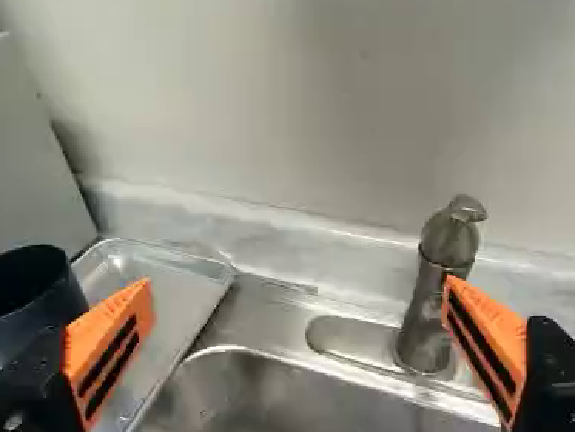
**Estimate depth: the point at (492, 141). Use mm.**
~362 millimeters

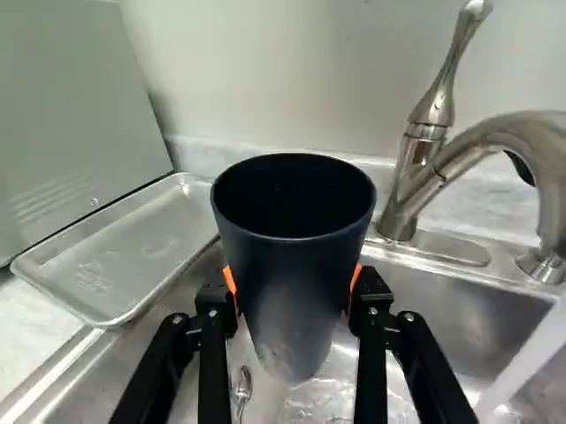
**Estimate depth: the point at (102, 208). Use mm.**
~375 millimeters

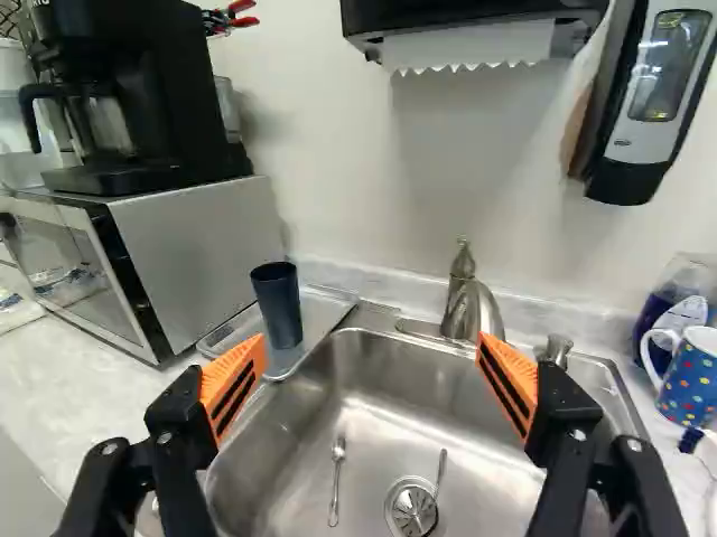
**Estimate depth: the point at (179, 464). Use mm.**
~96 millimeters

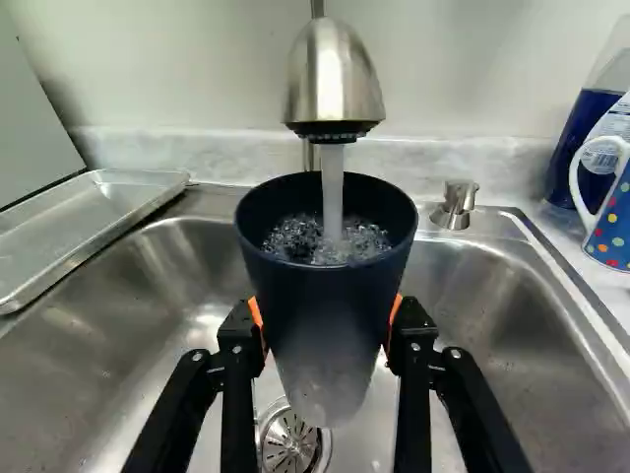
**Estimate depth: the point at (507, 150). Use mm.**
~355 millimeters

